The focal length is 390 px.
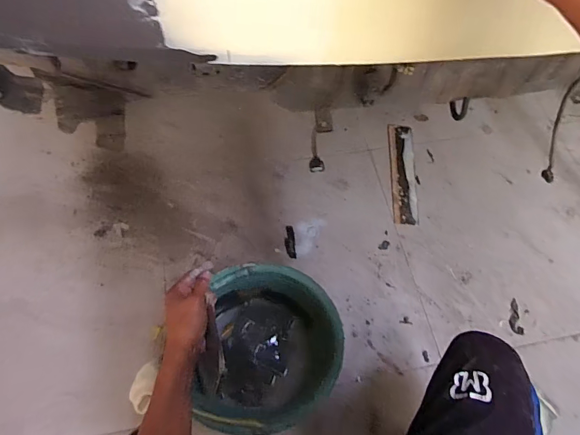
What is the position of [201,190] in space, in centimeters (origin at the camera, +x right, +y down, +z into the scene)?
(-23.5, -7.0, 101.8)

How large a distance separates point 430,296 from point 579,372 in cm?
33.7

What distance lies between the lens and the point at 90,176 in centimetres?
102.2

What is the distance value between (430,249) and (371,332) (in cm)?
26.5

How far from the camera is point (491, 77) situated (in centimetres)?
69.6

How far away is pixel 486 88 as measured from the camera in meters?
0.717

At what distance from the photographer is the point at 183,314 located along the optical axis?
52.3 cm

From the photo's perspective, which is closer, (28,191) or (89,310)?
(89,310)

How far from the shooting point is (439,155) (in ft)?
3.633

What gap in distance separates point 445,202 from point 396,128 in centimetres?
26.8

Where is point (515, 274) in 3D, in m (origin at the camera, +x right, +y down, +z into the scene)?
(0.560, 0.141, 0.957)

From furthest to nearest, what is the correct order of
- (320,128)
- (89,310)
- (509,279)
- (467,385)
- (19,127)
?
(19,127) → (509,279) → (89,310) → (320,128) → (467,385)

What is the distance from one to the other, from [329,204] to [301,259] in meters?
0.174

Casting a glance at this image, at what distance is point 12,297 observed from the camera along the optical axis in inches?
32.27

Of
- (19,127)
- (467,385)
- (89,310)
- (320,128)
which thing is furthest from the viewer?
(19,127)

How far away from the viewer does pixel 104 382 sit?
0.806 meters

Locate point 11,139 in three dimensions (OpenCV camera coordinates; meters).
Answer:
(-0.753, -0.211, 1.043)

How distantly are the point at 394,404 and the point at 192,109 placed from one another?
856 mm

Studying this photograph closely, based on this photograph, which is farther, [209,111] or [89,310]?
[209,111]

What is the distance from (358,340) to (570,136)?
2.891 ft

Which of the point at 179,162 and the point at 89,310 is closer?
the point at 89,310

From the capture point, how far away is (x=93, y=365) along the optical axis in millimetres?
804

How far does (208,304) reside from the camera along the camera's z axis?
53.3cm
